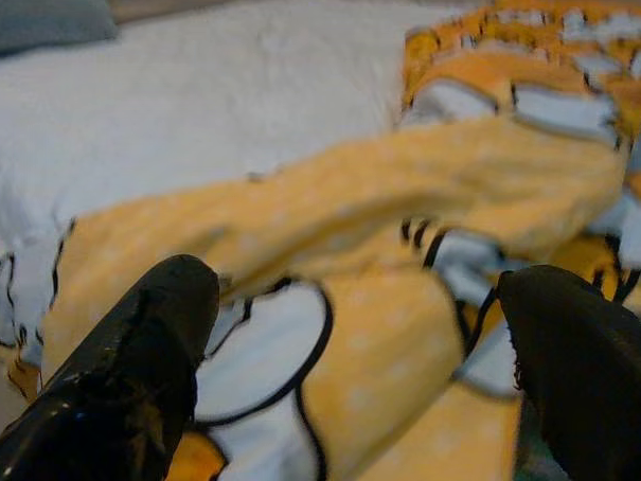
Q1. Say the depth of pixel (530, 51).
[a] 71.1 cm
[b] 115.2 cm
[c] 43.9 cm
A1. a

Q2. How far into the scene is pixel (5, 350), counting from the camera?
[a] 10.2 cm
[b] 80.1 cm
[c] 40.3 cm
[d] 20.3 cm
A2. c

Q3. Estimate the camera's range to pixel (528, 209).
[a] 11.9 cm
[b] 28.5 cm
[c] 7.7 cm
[d] 18.4 cm
A3. b

Q4. What margin of depth does pixel (63, 59) have over pixel (12, 223)?
[a] 189.9 cm
[b] 20.5 cm
[c] 43.1 cm
[d] 90.5 cm
A4. c

Q5. Estimate the camera's range to pixel (335, 170).
[a] 21.0 cm
[b] 33.2 cm
A5. b

